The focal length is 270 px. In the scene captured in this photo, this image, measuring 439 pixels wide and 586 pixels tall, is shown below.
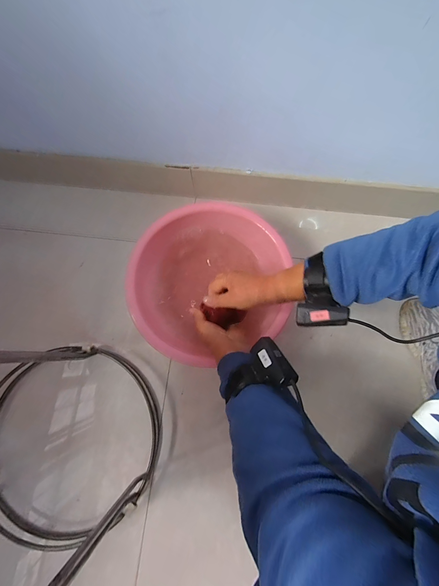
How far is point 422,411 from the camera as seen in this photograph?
0.853 ft

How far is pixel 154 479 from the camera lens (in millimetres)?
531

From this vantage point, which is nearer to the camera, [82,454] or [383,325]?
[82,454]

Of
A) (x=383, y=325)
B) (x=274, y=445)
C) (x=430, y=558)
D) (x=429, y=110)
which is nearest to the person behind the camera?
(x=430, y=558)

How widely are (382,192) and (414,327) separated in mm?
298

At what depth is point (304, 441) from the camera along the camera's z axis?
29.0 cm

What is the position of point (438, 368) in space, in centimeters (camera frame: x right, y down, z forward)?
(40.7, 14.1, 49.9)

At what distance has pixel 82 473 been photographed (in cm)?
53.8

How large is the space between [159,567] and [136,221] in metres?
0.709

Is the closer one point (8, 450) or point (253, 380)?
point (253, 380)

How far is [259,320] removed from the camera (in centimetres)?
54.1

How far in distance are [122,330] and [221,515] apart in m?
0.420

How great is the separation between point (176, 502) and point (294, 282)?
47.8 centimetres

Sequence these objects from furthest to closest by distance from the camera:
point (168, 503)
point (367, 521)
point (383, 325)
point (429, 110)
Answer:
1. point (383, 325)
2. point (168, 503)
3. point (429, 110)
4. point (367, 521)

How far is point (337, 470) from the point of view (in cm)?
25.1

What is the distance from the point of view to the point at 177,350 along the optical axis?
49.4cm

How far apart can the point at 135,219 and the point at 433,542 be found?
0.698m

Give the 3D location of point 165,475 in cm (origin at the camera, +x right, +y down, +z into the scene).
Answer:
(-10.7, 36.2, 53.3)

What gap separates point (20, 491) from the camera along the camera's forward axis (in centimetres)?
54.3

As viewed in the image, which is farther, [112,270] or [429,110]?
[112,270]

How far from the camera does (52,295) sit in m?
0.624

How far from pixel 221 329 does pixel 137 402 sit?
0.260 metres

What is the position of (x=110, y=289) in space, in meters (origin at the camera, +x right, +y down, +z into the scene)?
(-0.260, -0.008, 0.643)
